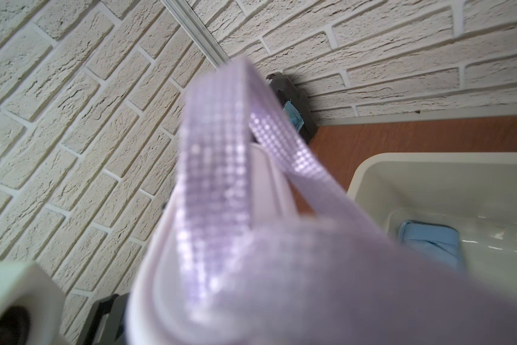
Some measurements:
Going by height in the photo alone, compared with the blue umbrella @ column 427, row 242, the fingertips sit lower.
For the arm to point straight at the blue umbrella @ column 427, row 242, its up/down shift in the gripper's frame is 100 millimetres down.
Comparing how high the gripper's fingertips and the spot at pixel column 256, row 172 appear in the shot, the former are lower.
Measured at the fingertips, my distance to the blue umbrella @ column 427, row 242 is 295 millimetres.
